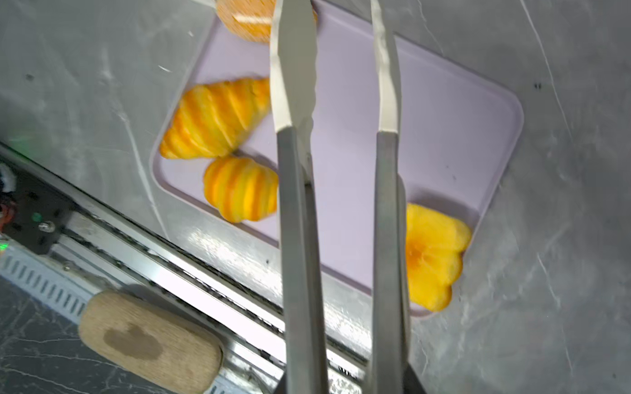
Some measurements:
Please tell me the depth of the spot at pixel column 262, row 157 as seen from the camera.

38 centimeters

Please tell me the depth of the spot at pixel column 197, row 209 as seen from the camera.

38 centimeters

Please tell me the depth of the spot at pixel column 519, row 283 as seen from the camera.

33 centimeters

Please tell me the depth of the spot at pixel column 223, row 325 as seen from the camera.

39 centimeters

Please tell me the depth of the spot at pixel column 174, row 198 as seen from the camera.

40 centimeters

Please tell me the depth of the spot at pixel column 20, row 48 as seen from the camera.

43 centimeters

